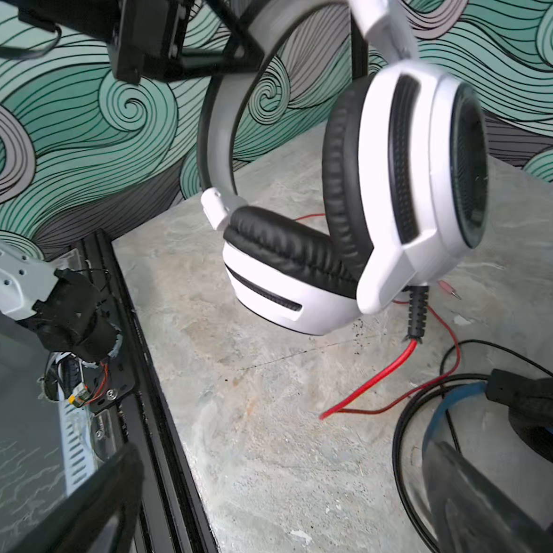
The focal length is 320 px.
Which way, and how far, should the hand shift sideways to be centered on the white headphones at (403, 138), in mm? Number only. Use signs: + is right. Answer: 50
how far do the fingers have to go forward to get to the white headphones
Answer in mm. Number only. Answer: 76
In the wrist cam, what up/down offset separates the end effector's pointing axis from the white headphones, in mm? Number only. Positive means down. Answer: -77
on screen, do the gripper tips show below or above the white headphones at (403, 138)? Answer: below
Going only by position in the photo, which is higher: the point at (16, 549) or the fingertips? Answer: the fingertips
